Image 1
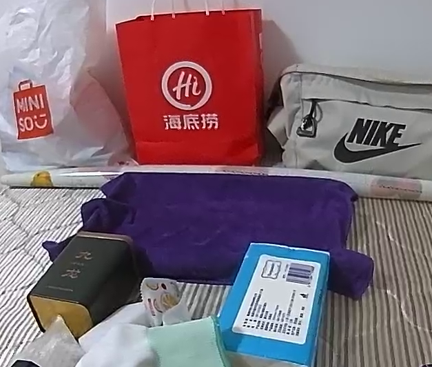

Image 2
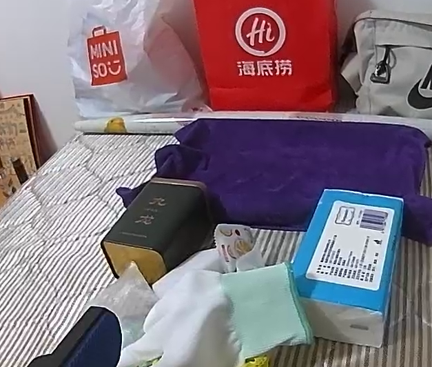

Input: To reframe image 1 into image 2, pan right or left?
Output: Left
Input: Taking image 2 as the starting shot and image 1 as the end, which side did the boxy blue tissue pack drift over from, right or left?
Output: Right
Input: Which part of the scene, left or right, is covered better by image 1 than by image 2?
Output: Right
